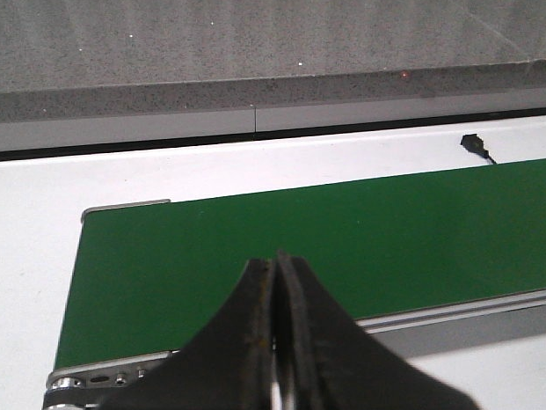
Query: So how far away from us is the spot at 309,97 in this picture? Use cm. Round it. Don't use digits.
Result: fifty-six centimetres
Query: Is the spot at 479,296 farther from the camera than the spot at 283,108, or is it the other way around?
Result: the spot at 283,108
Query: In terms of depth, which comes first from the camera: the spot at 339,18 or the spot at 2,385?
Result: the spot at 2,385
Query: In this picture, how far from the camera is the spot at 336,209? Use cm. Round it. Don't use digits.
Result: forty centimetres
Query: The spot at 434,173: less than 30 centimetres from camera? Reply YES or NO.
Result: NO
Query: Calculate the distance from the spot at 309,97 to the spot at 434,173. Use cm. Round it. Don't use digits.
Result: twenty centimetres
Query: What's the spatial distance between the spot at 2,385 and the spot at 339,18? Use cm. Round it. Don't use digits.
Result: fifty-six centimetres
